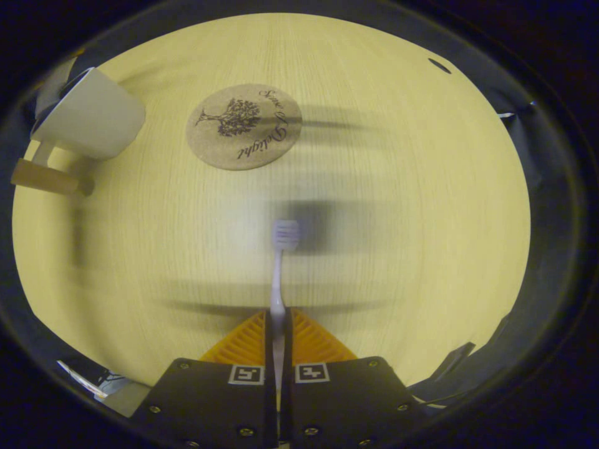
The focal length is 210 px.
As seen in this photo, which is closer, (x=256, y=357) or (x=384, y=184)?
(x=256, y=357)

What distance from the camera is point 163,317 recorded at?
0.153 meters

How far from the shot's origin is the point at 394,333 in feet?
0.602

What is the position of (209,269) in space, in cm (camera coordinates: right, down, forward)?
(-8.0, 4.6, 16.2)

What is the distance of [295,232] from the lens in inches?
6.35

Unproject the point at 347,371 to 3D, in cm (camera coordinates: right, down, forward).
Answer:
(2.3, 7.2, 6.3)

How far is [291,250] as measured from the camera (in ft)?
0.561

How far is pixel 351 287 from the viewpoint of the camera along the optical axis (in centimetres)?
17.7

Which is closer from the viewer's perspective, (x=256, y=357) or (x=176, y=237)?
(x=256, y=357)

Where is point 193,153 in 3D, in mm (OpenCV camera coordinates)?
(-101, -80, 163)

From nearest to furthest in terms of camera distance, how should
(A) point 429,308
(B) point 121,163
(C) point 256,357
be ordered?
(C) point 256,357 → (B) point 121,163 → (A) point 429,308

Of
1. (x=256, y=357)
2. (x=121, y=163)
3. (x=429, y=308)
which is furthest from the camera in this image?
(x=429, y=308)

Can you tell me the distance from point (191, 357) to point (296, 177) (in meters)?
0.249

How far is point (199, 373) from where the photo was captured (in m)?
0.054

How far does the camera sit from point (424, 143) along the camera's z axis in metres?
0.195

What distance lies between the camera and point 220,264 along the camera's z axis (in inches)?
6.45

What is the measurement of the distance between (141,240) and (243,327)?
0.139m

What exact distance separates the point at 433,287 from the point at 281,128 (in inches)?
10.28

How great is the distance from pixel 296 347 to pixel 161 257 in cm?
15.2

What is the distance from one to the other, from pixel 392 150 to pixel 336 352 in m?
0.211

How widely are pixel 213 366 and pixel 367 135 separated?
24.3 cm

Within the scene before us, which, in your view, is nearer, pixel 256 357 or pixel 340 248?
pixel 256 357

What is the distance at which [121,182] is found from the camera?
0.492 feet
